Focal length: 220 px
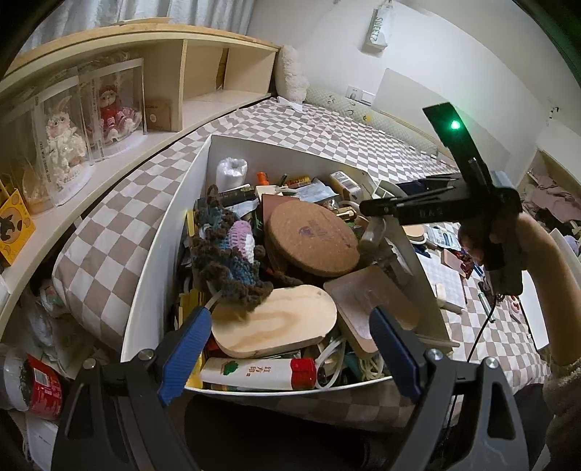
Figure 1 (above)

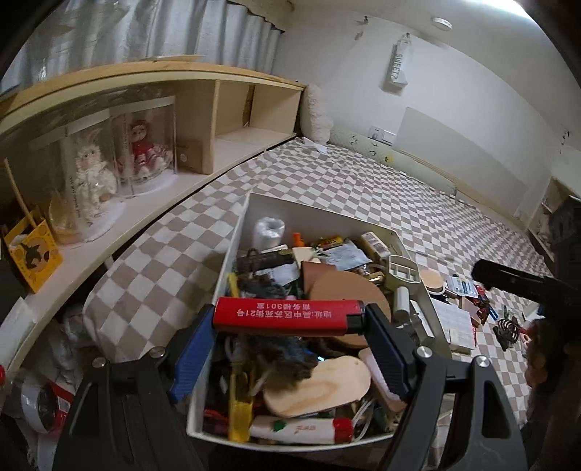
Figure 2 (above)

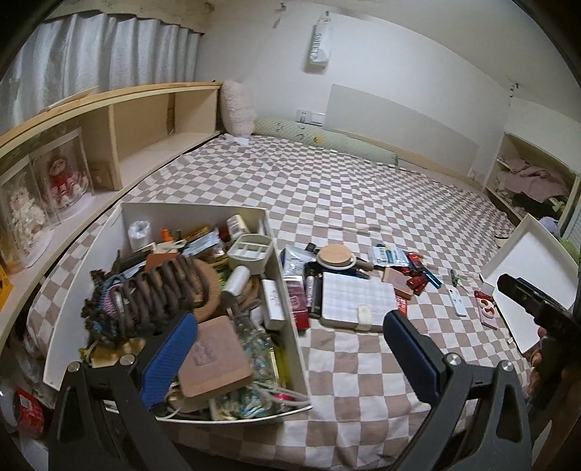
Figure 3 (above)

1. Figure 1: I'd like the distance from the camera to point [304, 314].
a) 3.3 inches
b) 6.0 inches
b
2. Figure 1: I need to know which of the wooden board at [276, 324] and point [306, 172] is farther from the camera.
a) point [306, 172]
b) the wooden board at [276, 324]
a
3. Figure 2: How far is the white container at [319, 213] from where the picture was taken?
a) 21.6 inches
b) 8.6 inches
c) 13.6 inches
c
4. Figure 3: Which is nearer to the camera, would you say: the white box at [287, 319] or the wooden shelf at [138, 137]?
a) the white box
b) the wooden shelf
a
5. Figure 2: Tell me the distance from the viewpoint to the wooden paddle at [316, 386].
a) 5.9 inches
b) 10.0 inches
a
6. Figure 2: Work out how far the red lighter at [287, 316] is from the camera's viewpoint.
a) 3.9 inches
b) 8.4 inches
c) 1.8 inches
a
